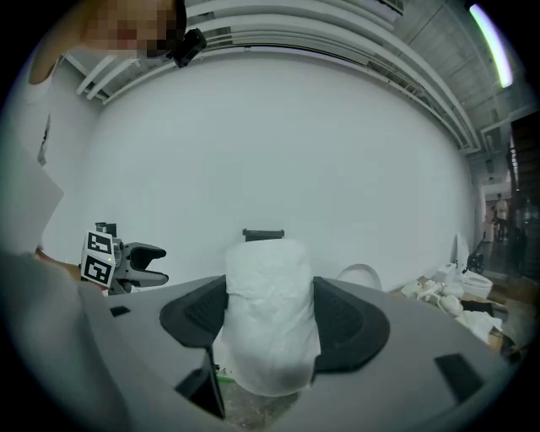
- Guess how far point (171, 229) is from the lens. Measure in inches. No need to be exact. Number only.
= 22
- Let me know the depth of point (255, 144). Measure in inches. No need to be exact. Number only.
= 24
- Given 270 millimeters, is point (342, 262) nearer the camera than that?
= No.
